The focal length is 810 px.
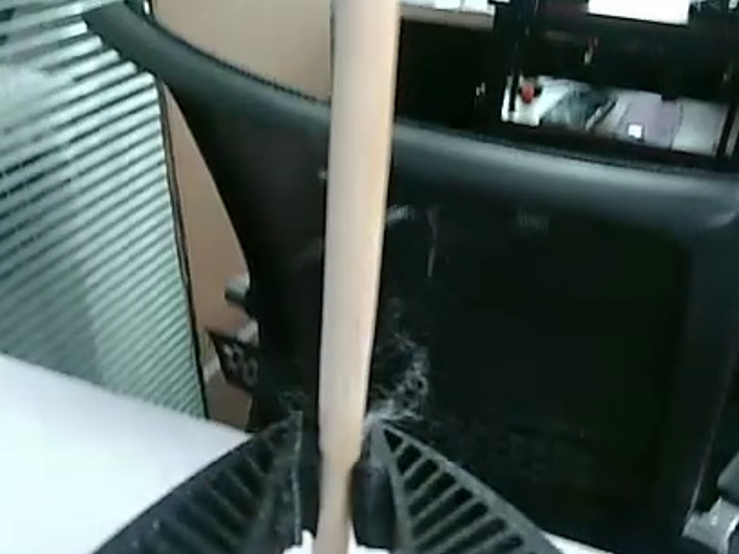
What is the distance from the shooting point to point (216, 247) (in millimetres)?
1425

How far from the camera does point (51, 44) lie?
104.0cm

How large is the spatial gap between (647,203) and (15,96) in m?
0.818

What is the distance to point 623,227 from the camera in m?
0.483

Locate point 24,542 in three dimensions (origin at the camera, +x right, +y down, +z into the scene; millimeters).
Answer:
(-167, 129, 393)

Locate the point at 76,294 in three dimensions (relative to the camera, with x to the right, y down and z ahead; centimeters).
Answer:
(-42.0, 2.5, 117.9)

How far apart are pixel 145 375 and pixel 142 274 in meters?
0.184

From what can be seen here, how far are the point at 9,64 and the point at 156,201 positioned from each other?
1.099 ft

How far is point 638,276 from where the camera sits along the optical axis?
20.28 inches

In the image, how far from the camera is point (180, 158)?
1.268 meters

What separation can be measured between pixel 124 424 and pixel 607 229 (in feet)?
1.010

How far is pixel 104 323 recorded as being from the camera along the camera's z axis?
123.9 cm

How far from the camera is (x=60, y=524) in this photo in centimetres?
40.2

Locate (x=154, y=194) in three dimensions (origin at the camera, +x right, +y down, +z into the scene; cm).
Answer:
(-33.2, -12.7, 127.7)

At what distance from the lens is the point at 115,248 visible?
122.4 cm

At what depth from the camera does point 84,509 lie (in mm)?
411
